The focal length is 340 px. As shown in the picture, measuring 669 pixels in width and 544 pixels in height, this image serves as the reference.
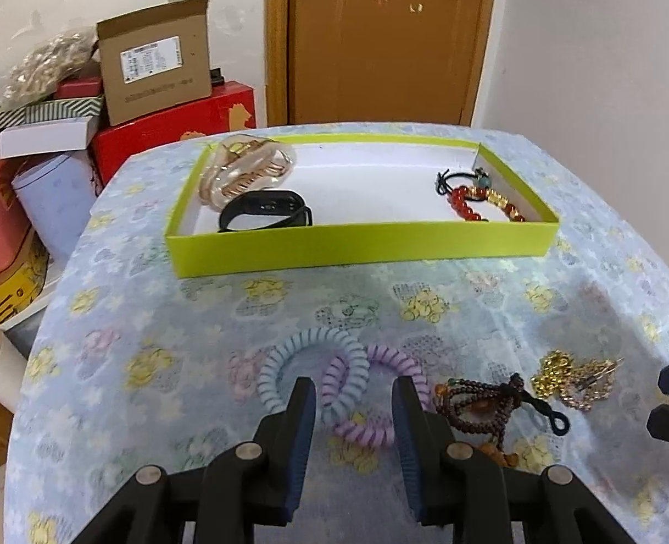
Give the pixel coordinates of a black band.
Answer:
(266,209)

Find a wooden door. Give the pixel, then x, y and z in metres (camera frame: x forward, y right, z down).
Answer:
(390, 20), at (0.850, 0.162, -0.806)

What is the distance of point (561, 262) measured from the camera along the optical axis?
9.07 inches

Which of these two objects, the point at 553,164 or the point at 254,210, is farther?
the point at 553,164

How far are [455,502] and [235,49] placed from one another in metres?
0.999

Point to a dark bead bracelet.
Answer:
(489, 399)

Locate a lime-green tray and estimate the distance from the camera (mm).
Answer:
(357,245), 205 mm

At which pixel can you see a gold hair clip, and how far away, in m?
(574, 378), 0.152 m

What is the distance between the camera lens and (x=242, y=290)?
0.200 meters

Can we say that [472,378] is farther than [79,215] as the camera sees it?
No

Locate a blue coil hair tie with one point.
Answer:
[313,352]

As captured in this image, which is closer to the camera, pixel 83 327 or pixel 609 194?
pixel 83 327

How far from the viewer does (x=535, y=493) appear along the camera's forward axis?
57 millimetres

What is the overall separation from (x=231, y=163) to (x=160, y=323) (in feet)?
0.431

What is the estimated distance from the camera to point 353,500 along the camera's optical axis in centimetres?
11.4

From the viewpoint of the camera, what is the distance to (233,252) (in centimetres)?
19.8

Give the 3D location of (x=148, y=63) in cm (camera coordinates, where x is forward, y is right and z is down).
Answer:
(53.6, -39.7, -44.8)

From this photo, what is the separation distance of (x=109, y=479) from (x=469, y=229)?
0.249 metres

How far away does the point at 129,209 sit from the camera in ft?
0.895

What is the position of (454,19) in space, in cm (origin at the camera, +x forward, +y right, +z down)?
(93.9, 42.3, -95.0)

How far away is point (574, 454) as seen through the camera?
120 mm

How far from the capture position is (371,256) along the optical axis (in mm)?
213

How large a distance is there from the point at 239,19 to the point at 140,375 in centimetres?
91.9
